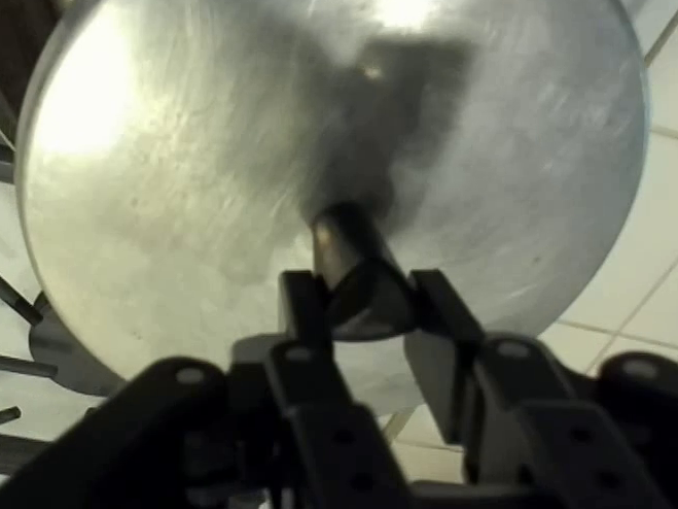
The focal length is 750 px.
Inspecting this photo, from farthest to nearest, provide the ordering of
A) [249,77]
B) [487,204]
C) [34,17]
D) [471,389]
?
1. [34,17]
2. [487,204]
3. [249,77]
4. [471,389]

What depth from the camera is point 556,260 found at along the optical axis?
0.199 m

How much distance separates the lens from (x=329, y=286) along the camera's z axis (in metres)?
0.161

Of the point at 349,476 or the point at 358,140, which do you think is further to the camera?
the point at 358,140

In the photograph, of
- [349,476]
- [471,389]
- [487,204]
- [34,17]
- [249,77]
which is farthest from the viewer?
[34,17]

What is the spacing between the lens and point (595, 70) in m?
0.171

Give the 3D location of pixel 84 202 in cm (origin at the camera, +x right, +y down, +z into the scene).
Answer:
(-5.7, -1.2, 16.4)

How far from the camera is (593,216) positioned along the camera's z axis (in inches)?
7.63

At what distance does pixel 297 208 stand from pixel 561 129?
0.201ft

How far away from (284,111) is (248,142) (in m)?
0.010

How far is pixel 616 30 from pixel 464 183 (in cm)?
4.4

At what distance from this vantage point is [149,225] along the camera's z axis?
17.0 cm

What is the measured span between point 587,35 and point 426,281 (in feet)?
0.201

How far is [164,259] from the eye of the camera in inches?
6.93

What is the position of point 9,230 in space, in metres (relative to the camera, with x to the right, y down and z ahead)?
(-0.157, -0.011, 0.342)

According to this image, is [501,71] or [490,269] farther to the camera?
[490,269]

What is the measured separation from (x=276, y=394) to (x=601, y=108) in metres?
0.105

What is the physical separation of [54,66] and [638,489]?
124mm

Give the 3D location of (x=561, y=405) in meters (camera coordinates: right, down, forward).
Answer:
(0.030, 0.021, 0.111)

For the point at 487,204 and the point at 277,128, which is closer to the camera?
the point at 277,128

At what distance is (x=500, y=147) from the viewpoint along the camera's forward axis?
0.176m

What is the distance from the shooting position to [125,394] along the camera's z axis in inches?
4.48

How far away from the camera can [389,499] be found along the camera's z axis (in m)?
0.088
